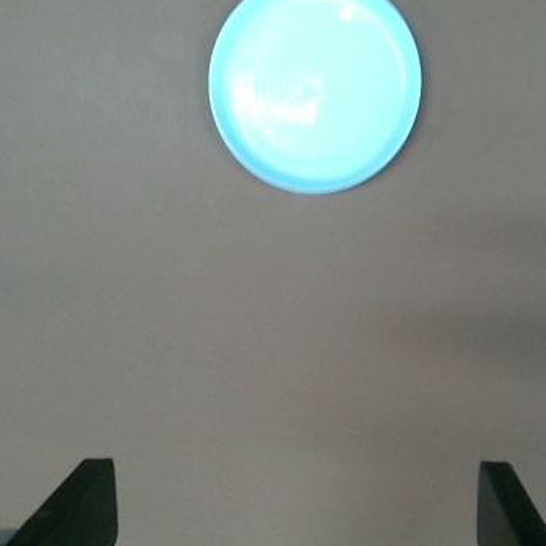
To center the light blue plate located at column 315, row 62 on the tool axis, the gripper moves 1 cm left and 21 cm up.
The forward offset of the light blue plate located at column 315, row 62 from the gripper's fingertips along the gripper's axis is 40 cm.
